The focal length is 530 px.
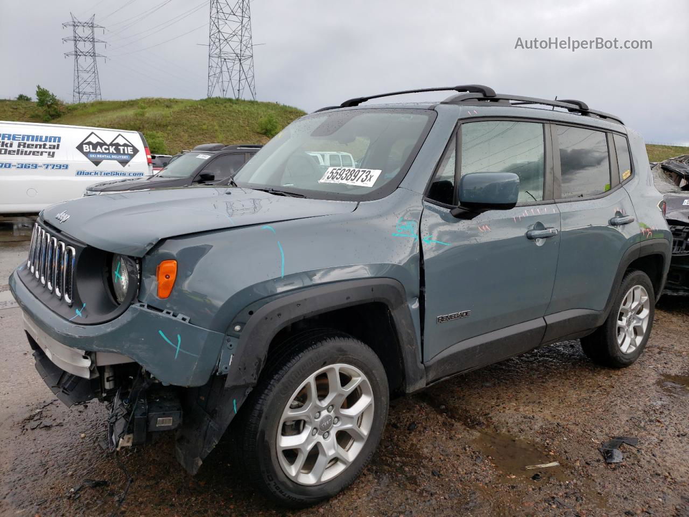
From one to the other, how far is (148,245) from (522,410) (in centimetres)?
269

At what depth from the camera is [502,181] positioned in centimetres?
267

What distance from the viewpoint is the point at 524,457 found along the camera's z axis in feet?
9.90

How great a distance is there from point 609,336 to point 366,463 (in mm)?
2463

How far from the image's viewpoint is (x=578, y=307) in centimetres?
364

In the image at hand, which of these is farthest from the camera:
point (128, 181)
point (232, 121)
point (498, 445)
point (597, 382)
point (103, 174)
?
point (232, 121)

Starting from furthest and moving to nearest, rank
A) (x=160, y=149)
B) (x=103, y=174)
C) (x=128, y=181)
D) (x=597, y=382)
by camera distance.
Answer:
(x=160, y=149) → (x=103, y=174) → (x=128, y=181) → (x=597, y=382)

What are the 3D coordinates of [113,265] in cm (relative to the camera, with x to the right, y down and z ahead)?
(-99, 3, 229)

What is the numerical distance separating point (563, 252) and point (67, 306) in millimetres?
2818

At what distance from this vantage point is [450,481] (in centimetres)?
276

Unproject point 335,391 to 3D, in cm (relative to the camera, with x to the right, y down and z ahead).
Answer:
(-4, 61, 246)

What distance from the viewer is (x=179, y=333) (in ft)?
6.64

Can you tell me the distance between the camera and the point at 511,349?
3.24 meters

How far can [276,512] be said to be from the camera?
247 centimetres

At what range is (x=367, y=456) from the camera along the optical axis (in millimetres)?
2637

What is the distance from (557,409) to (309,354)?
2.16 metres

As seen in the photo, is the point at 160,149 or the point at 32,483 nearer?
the point at 32,483

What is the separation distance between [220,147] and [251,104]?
190 feet

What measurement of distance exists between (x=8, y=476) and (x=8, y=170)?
35.0ft

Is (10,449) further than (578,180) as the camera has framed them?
No

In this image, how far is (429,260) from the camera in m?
2.66

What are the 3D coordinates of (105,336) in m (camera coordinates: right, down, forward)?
(-0.93, 0.30, 2.08)

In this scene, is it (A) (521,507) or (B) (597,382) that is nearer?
(A) (521,507)
